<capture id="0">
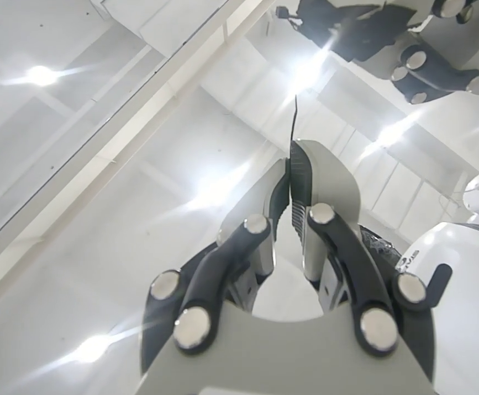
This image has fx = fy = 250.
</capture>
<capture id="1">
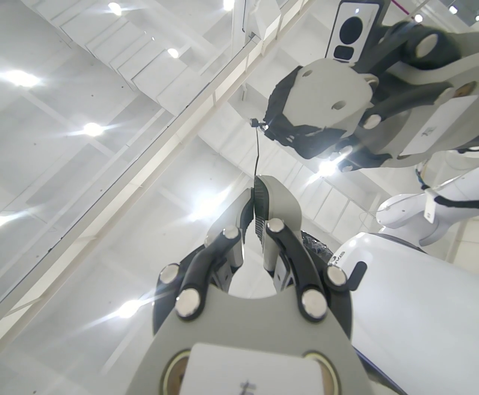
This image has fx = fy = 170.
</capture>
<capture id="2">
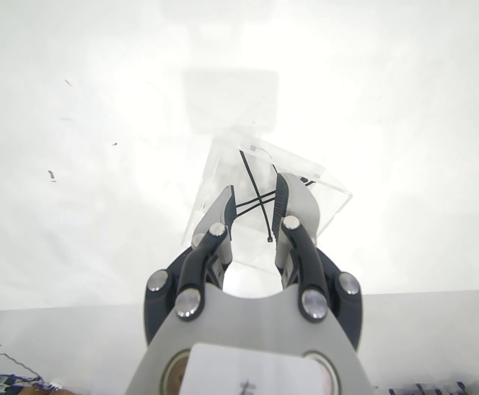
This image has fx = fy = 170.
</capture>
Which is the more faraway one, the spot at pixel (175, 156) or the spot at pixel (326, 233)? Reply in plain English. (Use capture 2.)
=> The spot at pixel (326, 233) is further.
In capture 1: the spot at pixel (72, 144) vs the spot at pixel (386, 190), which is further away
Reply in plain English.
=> The spot at pixel (386, 190) is further away.
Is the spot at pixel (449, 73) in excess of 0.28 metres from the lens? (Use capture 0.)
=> no
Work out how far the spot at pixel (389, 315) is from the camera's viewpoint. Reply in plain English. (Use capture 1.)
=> I'd say 0.30 metres.
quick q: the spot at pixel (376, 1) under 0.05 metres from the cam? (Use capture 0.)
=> no
